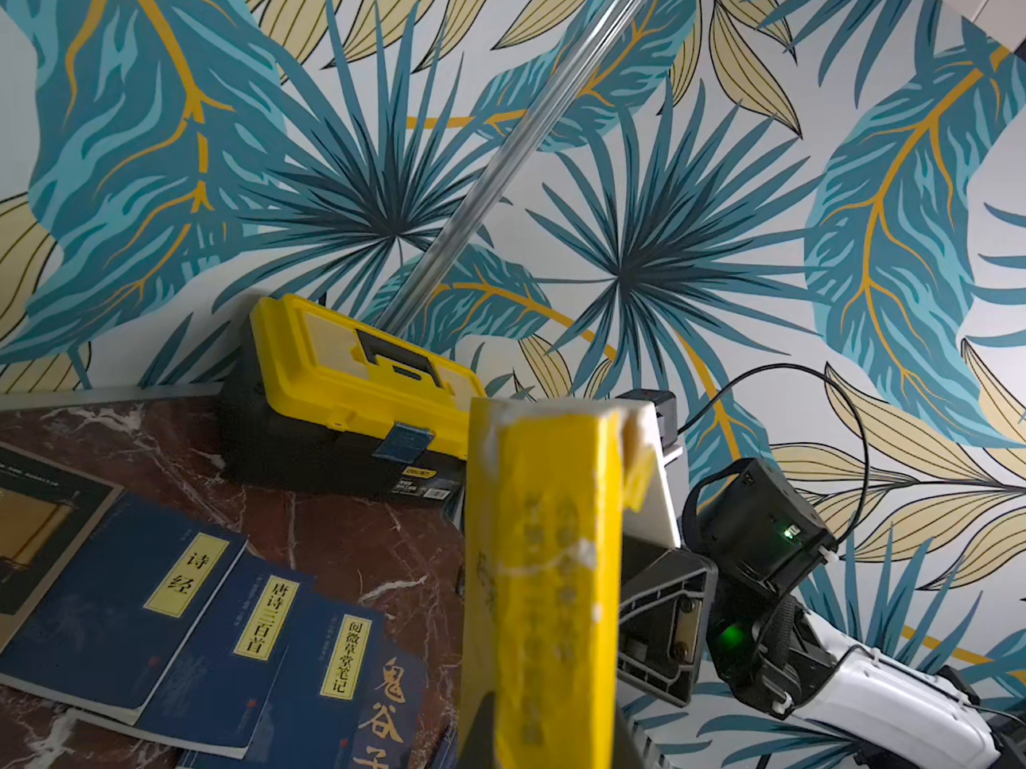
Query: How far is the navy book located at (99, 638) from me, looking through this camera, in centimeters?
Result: approximately 42.8 cm
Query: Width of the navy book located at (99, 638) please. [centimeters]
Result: approximately 11.4 cm
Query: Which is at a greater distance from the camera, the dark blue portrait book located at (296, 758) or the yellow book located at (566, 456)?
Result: the dark blue portrait book
